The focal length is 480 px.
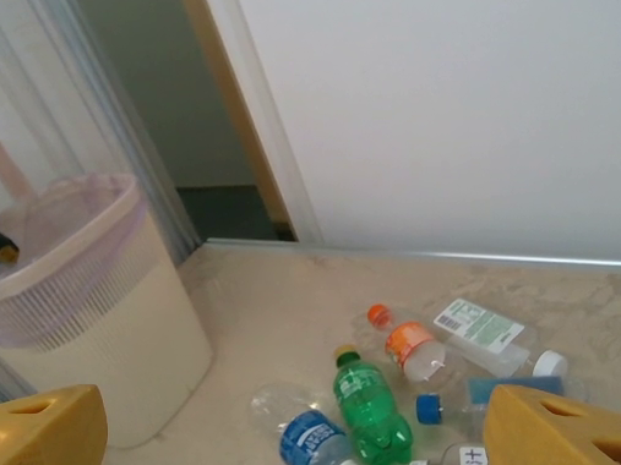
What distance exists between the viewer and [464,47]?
65.3cm

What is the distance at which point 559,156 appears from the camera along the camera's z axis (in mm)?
678

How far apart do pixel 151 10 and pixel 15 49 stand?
2.18 m

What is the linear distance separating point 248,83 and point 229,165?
2.36 m

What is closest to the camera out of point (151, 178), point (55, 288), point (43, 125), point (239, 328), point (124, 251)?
point (55, 288)

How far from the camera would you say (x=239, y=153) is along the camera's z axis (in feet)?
10.06

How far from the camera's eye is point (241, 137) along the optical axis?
952mm

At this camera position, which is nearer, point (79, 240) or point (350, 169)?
point (79, 240)

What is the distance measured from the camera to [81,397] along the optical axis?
8.4 cm

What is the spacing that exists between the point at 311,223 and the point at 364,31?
41.7cm

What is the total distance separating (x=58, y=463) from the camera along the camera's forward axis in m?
0.08

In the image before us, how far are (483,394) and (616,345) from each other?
169mm

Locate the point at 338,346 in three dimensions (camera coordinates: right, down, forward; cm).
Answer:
(3.5, 14.6, 61.7)

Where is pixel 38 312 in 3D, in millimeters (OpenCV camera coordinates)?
(-286, 84, 493)

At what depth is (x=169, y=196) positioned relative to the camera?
1032mm

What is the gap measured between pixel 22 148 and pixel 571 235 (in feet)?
2.94

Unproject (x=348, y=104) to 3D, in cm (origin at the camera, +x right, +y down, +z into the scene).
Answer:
(6.2, -21.0, 79.5)

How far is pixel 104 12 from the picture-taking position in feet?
9.43

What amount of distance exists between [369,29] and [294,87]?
0.573 ft

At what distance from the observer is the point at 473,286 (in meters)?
0.69

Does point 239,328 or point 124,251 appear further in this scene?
point 239,328

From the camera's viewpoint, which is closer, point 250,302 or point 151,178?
point 250,302

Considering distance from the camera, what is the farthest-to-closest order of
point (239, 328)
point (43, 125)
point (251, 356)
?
point (43, 125)
point (239, 328)
point (251, 356)
